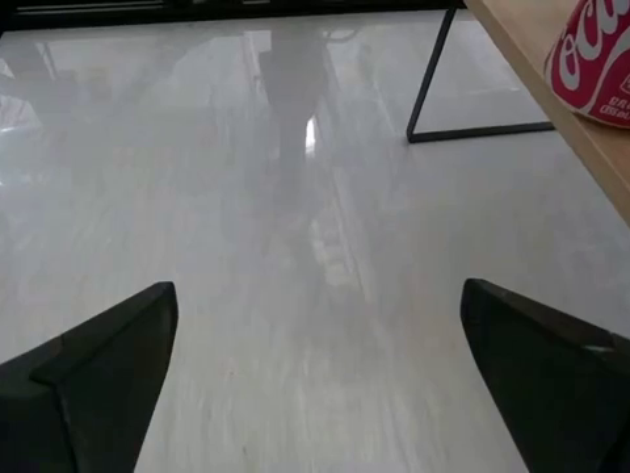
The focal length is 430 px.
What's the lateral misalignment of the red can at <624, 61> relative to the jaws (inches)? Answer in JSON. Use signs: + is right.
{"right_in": 5.5}

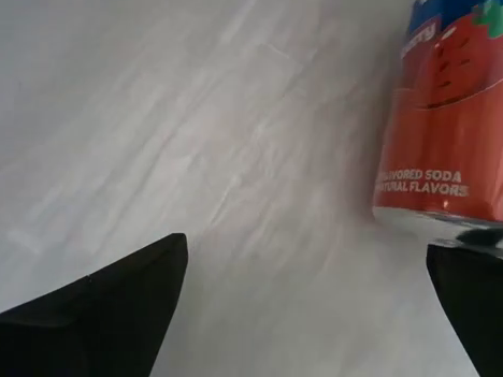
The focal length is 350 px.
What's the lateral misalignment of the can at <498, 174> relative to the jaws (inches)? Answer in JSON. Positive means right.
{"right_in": 1.9}

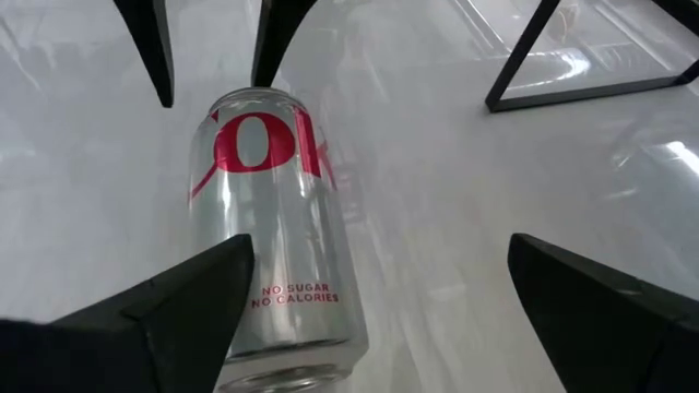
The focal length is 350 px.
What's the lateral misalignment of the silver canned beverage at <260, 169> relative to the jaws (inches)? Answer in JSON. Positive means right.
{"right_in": -1.6}

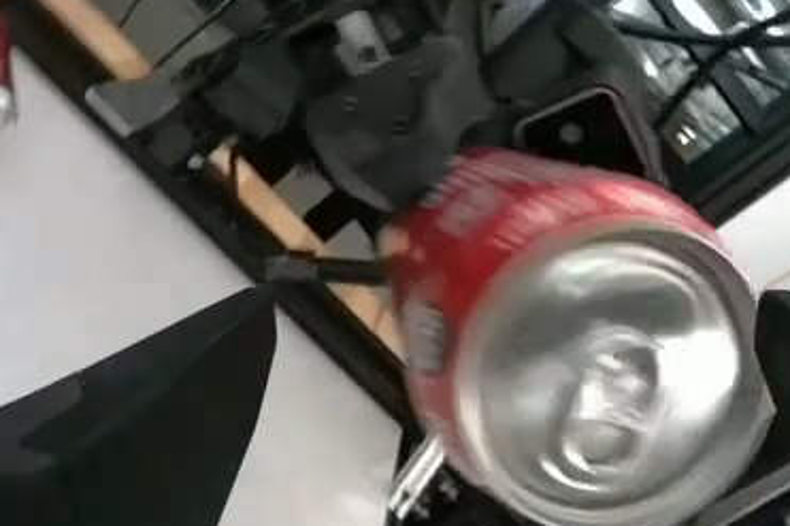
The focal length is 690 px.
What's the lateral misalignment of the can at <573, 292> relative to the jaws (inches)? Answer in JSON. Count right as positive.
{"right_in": 0.4}

